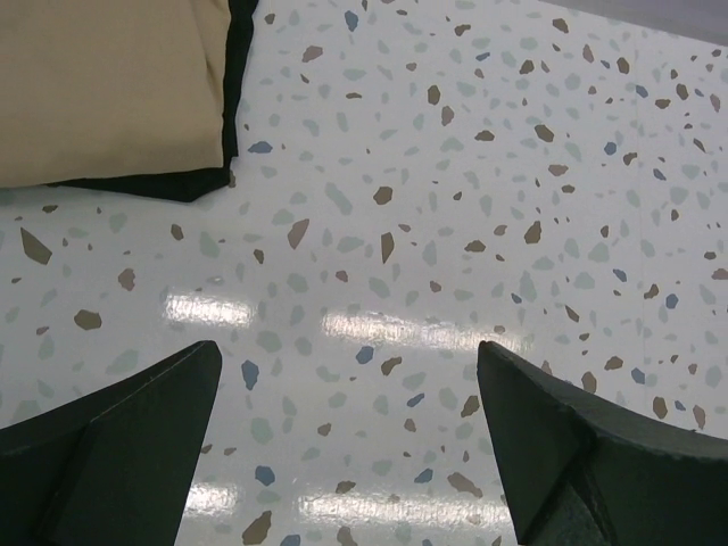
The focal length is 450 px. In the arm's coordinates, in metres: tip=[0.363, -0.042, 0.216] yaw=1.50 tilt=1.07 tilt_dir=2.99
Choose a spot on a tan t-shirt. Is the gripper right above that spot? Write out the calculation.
Tan t-shirt: pixel (112, 82)
Going straight down, the gripper lands at: (316, 366)
Gap right in the picture ≈ -0.146 m
Gap up in the picture ≈ 0.185 m
Picture right, in the arm's axes = (cos(yaw), sin(yaw)) = (cos(1.50), sin(1.50)) = (0.071, 0.997)
Picture up, in the arm's axes = (-sin(yaw), cos(yaw)) = (-0.997, 0.071)
Move = gap right * picture right + gap up * picture up = -0.146 * (0.071, 0.997) + 0.185 * (-0.997, 0.071) = (-0.195, -0.132) m
Goal = tip + move = (0.363, -0.042) + (-0.195, -0.132) = (0.168, -0.174) m
Length of the move = sqrt((-0.195)^2 + (-0.132)^2) = 0.235 m
Lined up (within 0.02 m)? 0.235 >= 0.02, so no
